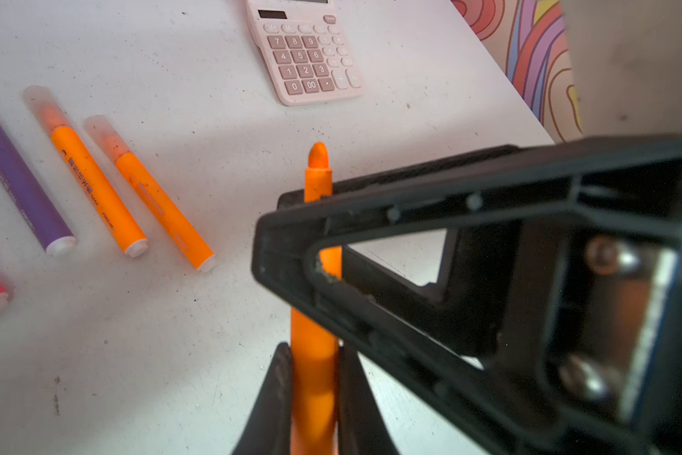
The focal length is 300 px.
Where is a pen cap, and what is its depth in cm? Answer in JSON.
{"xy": [98, 126], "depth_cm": 21.8}
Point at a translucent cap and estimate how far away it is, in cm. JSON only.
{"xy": [39, 98], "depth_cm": 20.8}
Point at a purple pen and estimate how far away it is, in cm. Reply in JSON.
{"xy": [42, 217], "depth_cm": 18.1}
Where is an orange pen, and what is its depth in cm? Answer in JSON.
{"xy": [313, 342], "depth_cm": 7.9}
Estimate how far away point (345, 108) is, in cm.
35.2
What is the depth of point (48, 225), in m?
0.181
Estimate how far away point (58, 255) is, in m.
0.184
